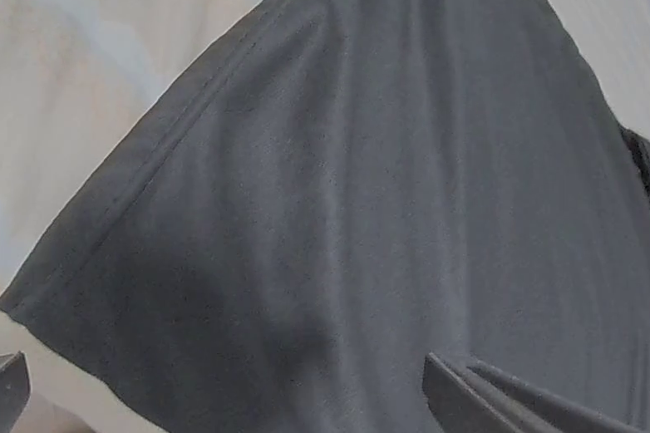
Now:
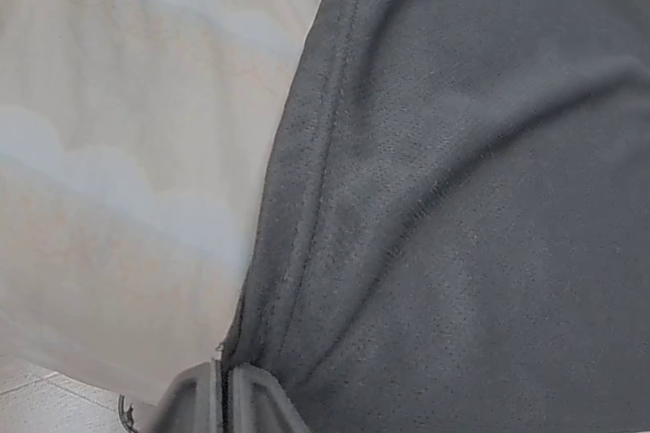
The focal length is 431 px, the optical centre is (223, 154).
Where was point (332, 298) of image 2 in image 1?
[55, 313]
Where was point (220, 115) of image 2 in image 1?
[37, 121]
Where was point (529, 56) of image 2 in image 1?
[402, 156]
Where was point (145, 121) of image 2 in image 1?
out of view
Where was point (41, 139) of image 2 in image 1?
out of view
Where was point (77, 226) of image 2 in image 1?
out of view
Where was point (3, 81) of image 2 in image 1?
out of view
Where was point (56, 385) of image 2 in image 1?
out of view
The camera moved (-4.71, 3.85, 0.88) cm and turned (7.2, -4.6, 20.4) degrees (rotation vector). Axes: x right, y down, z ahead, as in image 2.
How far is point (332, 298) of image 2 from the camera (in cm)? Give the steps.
Match in image 1: (55, 313)
Lens distortion: too large to triangulate
Depth by eye ≈ 10.7 cm
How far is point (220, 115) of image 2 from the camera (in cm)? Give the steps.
Match in image 1: (37, 121)
Lens distortion: too large to triangulate
Depth by eye ≈ 13.2 cm
